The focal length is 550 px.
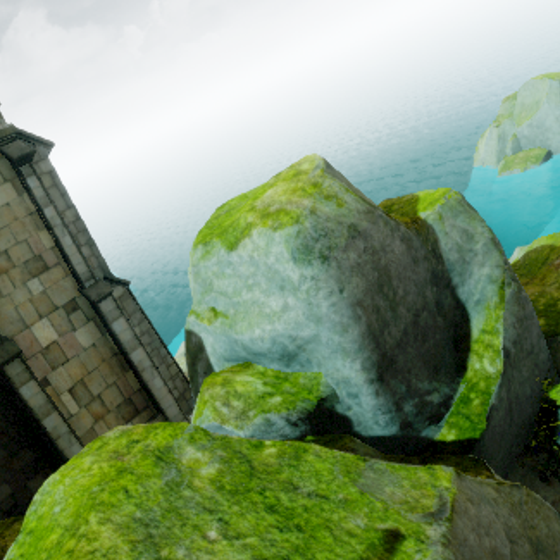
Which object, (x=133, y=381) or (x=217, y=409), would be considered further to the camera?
(x=133, y=381)

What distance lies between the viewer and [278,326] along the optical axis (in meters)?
5.69

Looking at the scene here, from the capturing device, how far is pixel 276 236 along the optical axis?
5613 mm

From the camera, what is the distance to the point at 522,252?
402 inches

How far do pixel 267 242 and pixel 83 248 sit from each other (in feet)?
45.4

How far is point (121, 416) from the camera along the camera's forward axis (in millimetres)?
17999

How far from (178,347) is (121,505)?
37.7 meters

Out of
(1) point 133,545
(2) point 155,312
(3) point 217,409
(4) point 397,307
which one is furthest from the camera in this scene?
(2) point 155,312

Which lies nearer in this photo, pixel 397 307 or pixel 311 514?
pixel 311 514

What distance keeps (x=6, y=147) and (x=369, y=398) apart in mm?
14940

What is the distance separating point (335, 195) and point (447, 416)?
9.00ft

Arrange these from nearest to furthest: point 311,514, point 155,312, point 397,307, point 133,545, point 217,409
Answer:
1. point 133,545
2. point 311,514
3. point 217,409
4. point 397,307
5. point 155,312

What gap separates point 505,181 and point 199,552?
49.2m

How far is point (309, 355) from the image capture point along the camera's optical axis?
5760 mm

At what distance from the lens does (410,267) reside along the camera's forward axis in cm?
627

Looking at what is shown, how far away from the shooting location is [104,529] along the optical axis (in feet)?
10.2

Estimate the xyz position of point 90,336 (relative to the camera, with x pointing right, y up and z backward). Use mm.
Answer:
(-6319, -1921, -17712)

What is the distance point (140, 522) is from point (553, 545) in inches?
120

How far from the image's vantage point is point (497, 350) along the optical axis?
6.45 metres

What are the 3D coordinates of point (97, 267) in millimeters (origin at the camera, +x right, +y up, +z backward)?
(-6152, 333, -18247)

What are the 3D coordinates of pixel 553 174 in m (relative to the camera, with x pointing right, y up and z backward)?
(20.91, 7.60, -46.91)

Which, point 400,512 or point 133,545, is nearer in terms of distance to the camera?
point 133,545

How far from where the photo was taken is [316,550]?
3.09 meters
